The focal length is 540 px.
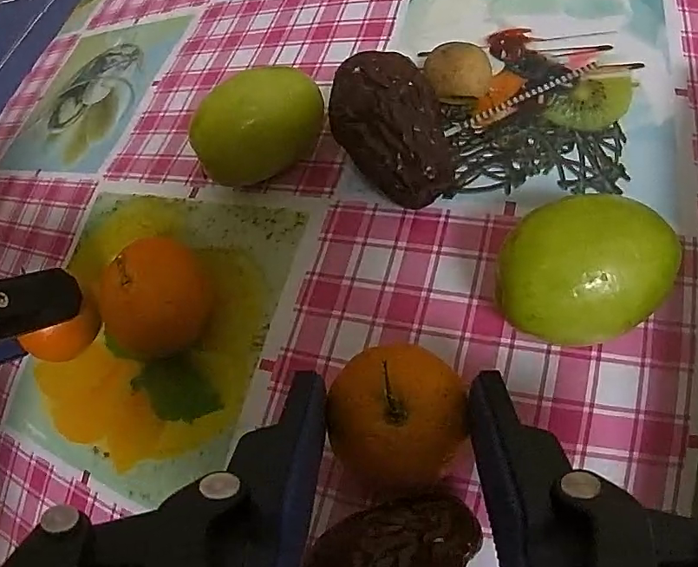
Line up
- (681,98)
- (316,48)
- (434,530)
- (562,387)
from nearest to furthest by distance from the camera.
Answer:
(434,530) < (562,387) < (681,98) < (316,48)

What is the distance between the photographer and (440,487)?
0.14 meters

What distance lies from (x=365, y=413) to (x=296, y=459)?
0.115ft

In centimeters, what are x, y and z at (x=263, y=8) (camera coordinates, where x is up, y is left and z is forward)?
(14.6, 4.8, 25.4)

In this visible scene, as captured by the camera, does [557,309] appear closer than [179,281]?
Yes

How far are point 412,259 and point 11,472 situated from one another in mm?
185

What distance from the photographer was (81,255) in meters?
0.22

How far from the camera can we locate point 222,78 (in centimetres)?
23.8

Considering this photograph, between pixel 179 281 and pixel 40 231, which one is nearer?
pixel 179 281

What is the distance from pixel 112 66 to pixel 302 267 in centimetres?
20.9

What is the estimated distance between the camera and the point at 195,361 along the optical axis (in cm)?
17.6

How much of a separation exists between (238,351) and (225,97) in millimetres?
87

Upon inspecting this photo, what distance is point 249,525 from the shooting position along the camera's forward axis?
73mm

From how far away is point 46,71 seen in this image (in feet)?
1.05

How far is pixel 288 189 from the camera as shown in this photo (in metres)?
0.20

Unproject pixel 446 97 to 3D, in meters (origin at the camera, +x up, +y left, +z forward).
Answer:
(0.064, -0.033, 0.175)

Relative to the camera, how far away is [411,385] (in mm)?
120

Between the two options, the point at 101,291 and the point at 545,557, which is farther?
the point at 101,291

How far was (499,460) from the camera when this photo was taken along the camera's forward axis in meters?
0.09

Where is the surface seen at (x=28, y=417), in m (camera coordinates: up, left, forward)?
(-0.057, 0.135, 0.189)

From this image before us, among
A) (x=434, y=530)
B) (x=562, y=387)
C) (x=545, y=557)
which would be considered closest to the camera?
(x=545, y=557)

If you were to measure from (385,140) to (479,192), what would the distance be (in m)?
0.04

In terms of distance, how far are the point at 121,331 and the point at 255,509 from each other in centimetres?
10.5
